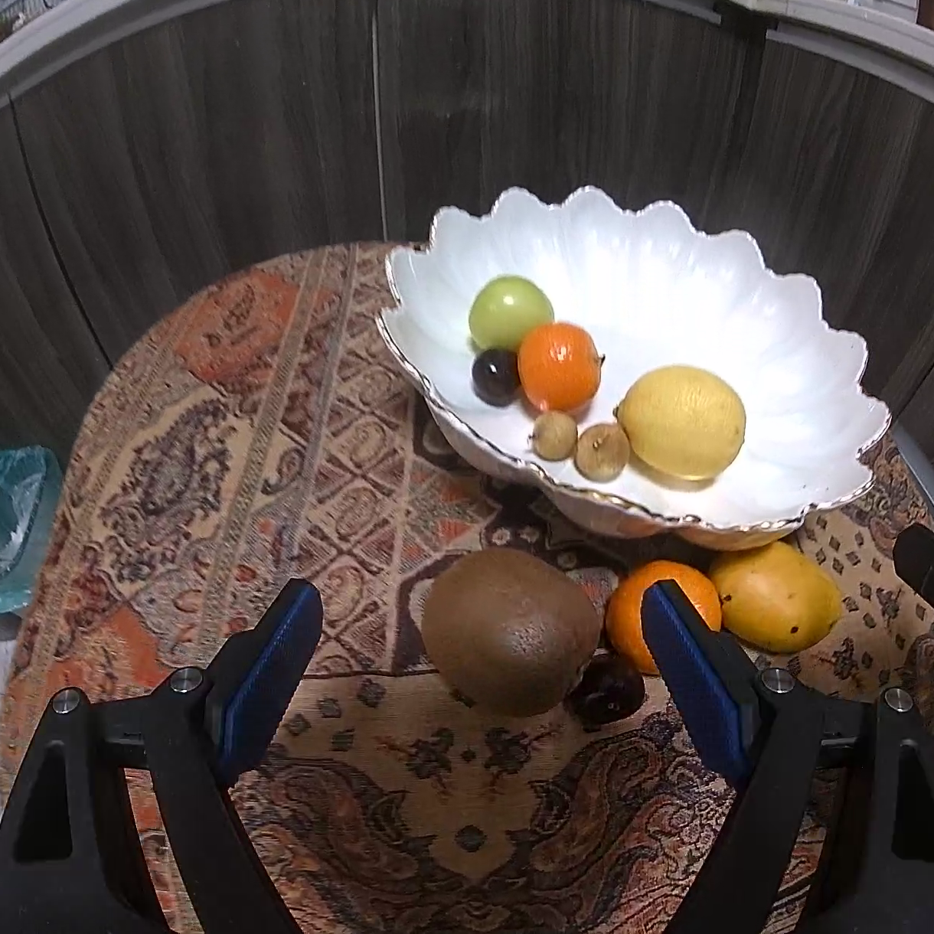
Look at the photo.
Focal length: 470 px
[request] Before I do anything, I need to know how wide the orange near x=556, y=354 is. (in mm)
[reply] About 41 mm.
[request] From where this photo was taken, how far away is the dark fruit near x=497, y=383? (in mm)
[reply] About 237 mm.
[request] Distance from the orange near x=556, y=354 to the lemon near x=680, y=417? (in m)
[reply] About 0.065 m.
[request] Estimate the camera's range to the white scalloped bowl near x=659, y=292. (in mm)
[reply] About 312 mm.
